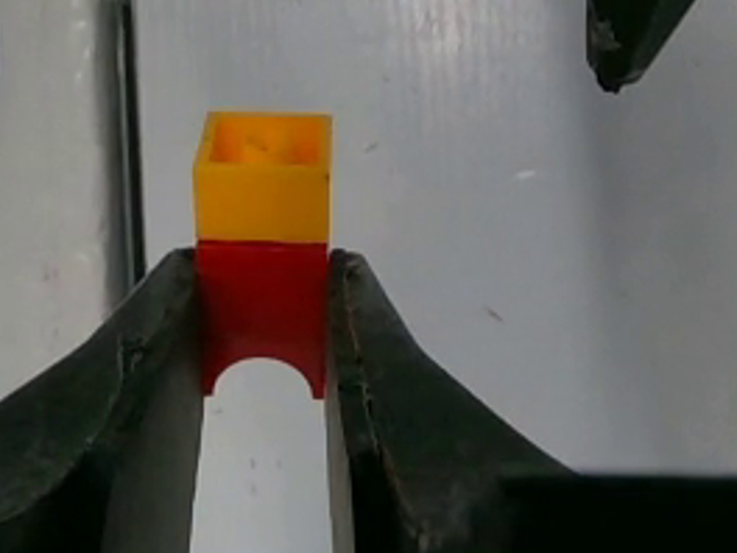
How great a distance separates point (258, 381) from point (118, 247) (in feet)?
0.853

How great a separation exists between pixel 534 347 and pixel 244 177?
0.643ft

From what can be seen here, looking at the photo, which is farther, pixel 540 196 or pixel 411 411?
pixel 540 196

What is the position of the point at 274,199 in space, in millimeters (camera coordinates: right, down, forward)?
(-11, -9, 131)

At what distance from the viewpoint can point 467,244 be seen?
1.033 ft

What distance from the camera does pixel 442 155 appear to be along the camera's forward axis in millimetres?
314

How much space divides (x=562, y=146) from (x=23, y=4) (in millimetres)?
179

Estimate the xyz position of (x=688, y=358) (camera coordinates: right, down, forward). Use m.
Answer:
(0.084, 0.021, 0.300)

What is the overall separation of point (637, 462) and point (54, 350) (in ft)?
0.595

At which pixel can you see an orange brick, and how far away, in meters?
(261,177), 0.129 meters

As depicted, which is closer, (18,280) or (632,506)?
(632,506)

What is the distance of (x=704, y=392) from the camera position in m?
0.300

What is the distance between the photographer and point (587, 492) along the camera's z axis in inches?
1.38

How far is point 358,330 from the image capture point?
11.1 centimetres

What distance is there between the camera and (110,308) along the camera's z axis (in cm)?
35.1

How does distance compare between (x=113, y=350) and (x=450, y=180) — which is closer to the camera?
(x=113, y=350)

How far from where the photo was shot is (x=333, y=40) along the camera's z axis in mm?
320

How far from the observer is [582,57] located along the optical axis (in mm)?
300
